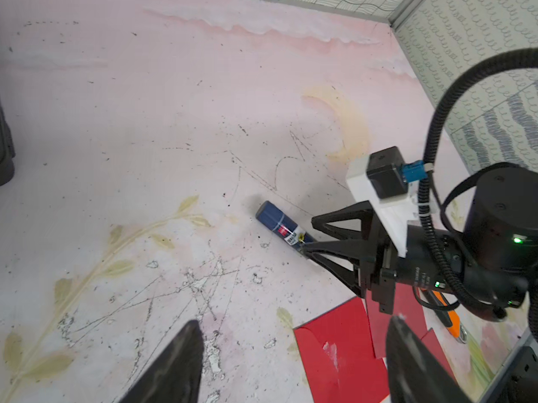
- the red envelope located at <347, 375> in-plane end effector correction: 6.2 cm to the right, 26.5 cm down
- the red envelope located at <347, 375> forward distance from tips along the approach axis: 13.8 cm
